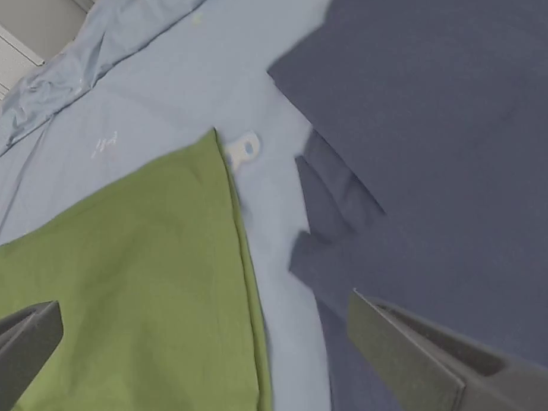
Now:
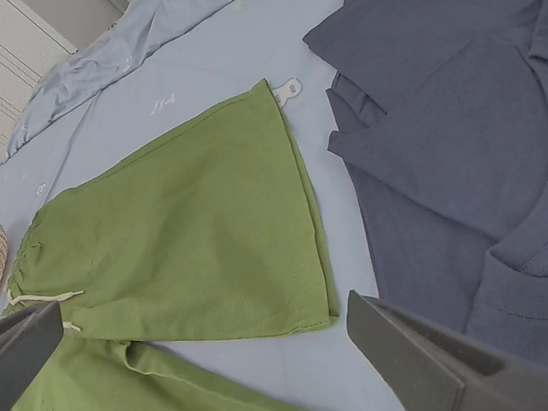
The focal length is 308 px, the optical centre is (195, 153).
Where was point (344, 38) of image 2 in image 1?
[324, 73]
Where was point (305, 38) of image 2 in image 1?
[270, 70]
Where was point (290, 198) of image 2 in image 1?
[231, 333]
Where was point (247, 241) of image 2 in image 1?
[171, 384]
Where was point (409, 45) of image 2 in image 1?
[420, 92]
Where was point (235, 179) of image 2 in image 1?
[165, 282]
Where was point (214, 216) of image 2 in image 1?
[136, 334]
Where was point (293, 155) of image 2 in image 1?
[241, 260]
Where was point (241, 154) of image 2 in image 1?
[176, 244]
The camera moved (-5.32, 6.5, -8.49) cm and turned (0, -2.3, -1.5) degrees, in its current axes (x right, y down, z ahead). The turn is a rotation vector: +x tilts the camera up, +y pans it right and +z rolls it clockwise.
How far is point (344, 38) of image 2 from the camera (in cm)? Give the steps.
Same point in image 1: (324, 73)
Lens distortion: too large to triangulate
Depth ≈ 29.9 cm
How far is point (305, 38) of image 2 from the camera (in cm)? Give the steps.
Same point in image 1: (270, 70)
Lens distortion: too large to triangulate
Depth ≈ 34.3 cm
